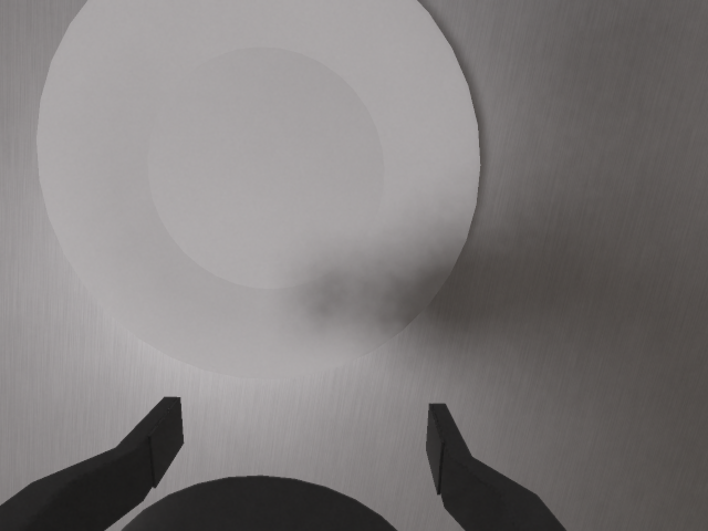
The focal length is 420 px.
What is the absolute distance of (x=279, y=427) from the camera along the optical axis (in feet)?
1.021

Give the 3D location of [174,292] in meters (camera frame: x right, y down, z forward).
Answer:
(-0.119, 0.018, 0.281)

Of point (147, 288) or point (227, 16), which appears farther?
point (147, 288)

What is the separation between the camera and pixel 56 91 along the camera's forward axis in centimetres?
24.8

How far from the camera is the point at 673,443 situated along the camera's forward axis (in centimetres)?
31.5

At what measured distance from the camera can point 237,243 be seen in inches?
11.15

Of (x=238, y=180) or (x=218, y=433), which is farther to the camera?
(x=218, y=433)

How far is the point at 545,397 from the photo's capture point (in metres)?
0.308

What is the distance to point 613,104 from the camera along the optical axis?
0.272 metres

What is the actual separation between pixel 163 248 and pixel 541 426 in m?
0.296

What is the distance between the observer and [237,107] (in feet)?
0.879

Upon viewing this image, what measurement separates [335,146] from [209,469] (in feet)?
0.828

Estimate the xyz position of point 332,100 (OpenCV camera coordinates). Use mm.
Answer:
(-14, -104, 267)

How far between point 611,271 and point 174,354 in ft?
0.981

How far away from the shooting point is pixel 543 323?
11.73 inches

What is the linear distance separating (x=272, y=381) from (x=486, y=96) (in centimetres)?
24.1

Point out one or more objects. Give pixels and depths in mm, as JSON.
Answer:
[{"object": "plate", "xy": [259, 174], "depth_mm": 275}]
